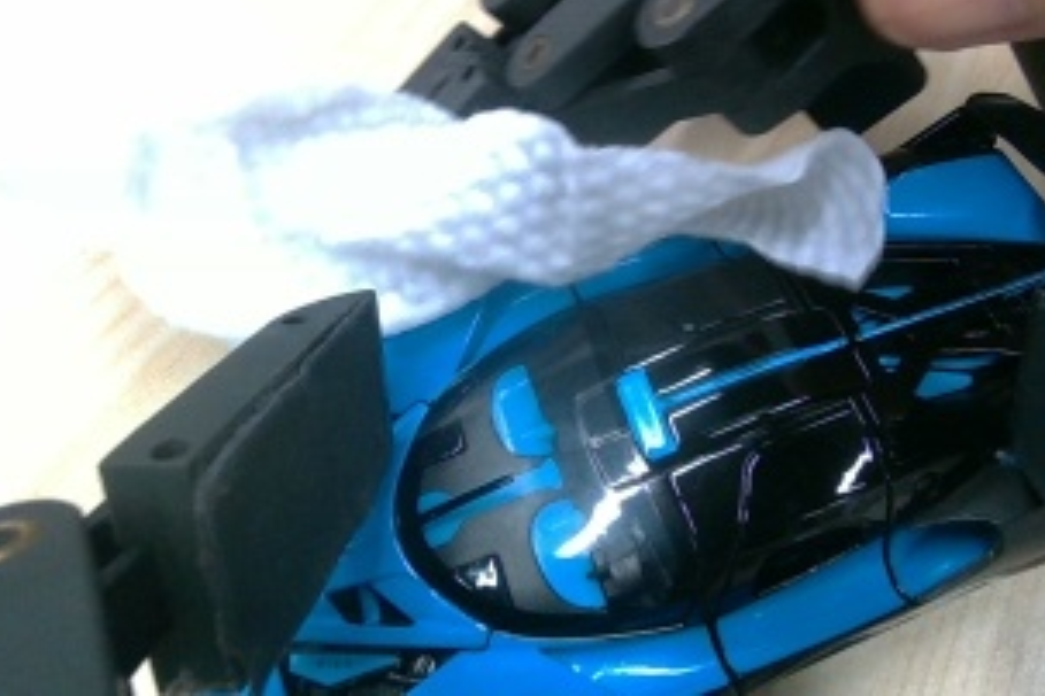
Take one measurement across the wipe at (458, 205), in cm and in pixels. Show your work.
Actual size ≈ 10.2 cm
Opposite edges: (131, 220), (882, 187)
Size in the image = √((882 - 131)² + (220 - 187)²) = 752 px
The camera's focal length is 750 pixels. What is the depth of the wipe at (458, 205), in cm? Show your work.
Distance = focal length × actual size / size in the image = 750 × 10.2 / 752 = 10.2 cm
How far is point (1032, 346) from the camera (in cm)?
8.4
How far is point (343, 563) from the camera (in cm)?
8.7
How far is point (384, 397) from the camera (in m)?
0.088
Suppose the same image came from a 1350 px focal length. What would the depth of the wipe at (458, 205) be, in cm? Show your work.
Distance = focal length × actual size / size in the image = 1350 × 10.2 / 752 = 18.3 cm
